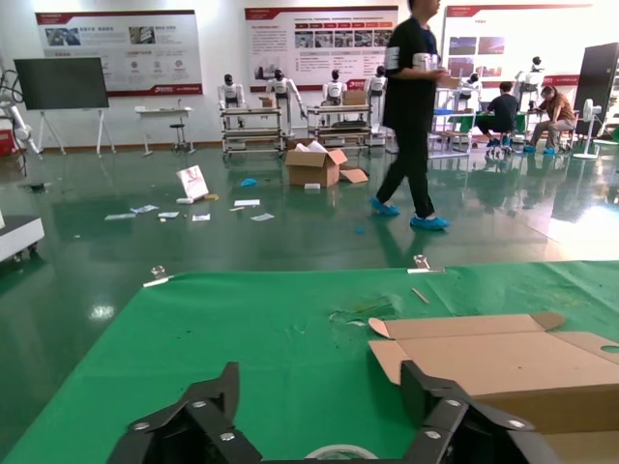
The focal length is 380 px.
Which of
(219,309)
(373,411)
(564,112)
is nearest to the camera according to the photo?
(373,411)

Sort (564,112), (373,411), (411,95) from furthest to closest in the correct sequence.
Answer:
(564,112)
(411,95)
(373,411)

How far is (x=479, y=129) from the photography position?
5.31 m

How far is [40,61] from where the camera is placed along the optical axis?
5.20 m

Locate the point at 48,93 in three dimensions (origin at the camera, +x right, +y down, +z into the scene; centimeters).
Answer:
(-368.3, -195.4, 535.5)

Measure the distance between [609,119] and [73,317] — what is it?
677.8cm

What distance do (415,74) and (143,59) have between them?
14.972ft

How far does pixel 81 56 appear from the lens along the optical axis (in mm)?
5227

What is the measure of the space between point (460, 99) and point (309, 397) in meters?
5.81

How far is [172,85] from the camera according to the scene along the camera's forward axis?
554.4cm

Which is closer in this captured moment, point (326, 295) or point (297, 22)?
point (326, 295)

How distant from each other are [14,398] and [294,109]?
4.89 m

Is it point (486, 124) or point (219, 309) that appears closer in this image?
point (219, 309)

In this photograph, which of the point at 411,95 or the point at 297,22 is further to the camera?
the point at 297,22

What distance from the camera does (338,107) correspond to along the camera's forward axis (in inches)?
205.75

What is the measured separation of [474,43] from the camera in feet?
18.41

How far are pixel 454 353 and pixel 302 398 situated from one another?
0.679 ft

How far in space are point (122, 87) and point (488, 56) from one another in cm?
544.7

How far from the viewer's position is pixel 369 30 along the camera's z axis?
5.56 meters

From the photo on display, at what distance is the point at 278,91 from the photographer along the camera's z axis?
5239 millimetres

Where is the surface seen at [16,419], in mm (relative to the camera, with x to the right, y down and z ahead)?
(-960, 626, 1244)

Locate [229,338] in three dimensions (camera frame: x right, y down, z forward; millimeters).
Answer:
(-122, 173, 602)

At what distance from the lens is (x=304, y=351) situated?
56.9 cm
